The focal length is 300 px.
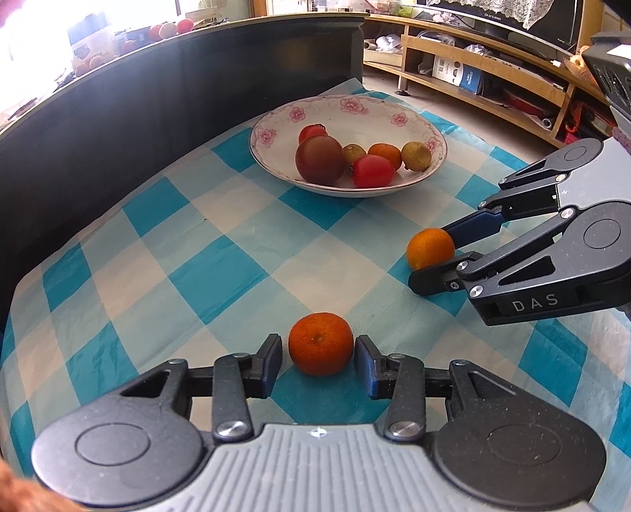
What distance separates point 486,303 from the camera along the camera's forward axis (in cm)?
11.3

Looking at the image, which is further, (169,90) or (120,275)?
(169,90)

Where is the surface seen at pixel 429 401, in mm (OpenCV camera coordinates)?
(63, 72, 145)

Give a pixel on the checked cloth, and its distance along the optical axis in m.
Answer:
[221, 272], 0.200 m

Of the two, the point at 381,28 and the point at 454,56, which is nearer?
the point at 454,56

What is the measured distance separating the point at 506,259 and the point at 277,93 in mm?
320

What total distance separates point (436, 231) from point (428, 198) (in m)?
0.074

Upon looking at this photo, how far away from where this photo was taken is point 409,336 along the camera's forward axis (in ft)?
0.559

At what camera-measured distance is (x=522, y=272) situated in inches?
3.97

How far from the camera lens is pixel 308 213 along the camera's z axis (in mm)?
233

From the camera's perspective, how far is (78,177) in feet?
0.668

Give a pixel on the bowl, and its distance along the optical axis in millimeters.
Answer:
(398, 118), 281 millimeters

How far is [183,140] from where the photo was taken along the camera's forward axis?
26.8 cm

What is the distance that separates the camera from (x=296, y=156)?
218 millimetres

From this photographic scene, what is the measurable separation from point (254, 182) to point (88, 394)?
22.3 cm

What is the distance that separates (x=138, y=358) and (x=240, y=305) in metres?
0.079

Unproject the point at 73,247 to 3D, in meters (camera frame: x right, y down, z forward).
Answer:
(-0.239, -0.026, 0.213)

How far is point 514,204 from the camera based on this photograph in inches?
5.88

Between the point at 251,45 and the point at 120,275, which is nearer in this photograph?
the point at 120,275
